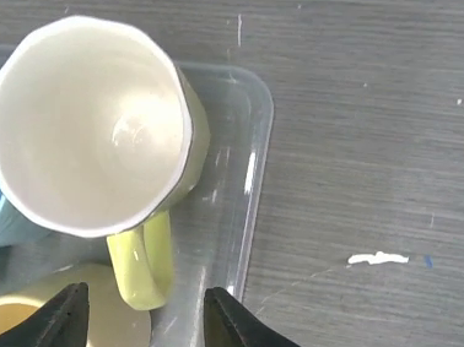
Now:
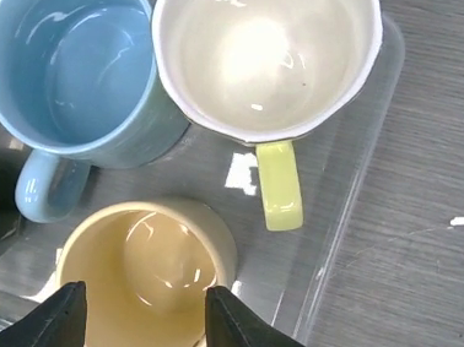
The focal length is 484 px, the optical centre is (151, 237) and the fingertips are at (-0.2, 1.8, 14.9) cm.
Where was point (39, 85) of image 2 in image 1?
out of view
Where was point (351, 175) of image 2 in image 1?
[245, 224]
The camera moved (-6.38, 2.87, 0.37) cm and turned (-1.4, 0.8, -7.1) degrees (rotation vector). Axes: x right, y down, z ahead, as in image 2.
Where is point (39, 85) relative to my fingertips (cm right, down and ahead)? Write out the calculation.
In image 1: out of view, so can't triangulate
Estimated depth ≈ 29.5 cm
Right of the camera = (x - centre x) · depth / focal length = (39 - 151) · 29.5 / 484 = -6.8 cm
Down from the camera = (y - centre y) · depth / focal length = (85 - 237) · 29.5 / 484 = -9.3 cm
Offset = (right, down, depth) - fingertips = (-6.8, -9.3, 29.5) - (-0.2, 1.8, 14.9) = (-6.6, -11.1, 14.6) cm
Between the fingers? no
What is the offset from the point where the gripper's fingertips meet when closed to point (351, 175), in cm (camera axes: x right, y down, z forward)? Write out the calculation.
In image 1: (245, 224)
Lens distortion: small
Without the rotation = (245, 224) rotated by (1.4, -0.8, 7.1) degrees = (240, 224)
Shift in x = 240 - 351 = -111 px
Pixels from centre = 240 - 151 = 89 px
Depth = (focal length · move right - pixels from centre · move ahead) / shift = (484 · (-6.38) - 89 · 0.37) / (-111) = (-3087.92 - 32.93) / (-111) = -3120.85 / (-111) = 28.1 cm
Right of the camera = (x - centre x) · depth / focal length = (351 - 151) · 28.1 / 484 = 11.6 cm
Down from the camera = (y - centre y) · depth / focal length = (175 - 237) · 28.1 / 484 = -3.6 cm
Offset = (right, down, depth) - fingertips = (11.6, -3.6, 28.1) - (-0.2, 1.8, 14.9) = (11.8, -5.4, 13.2) cm
Between the fingers? no
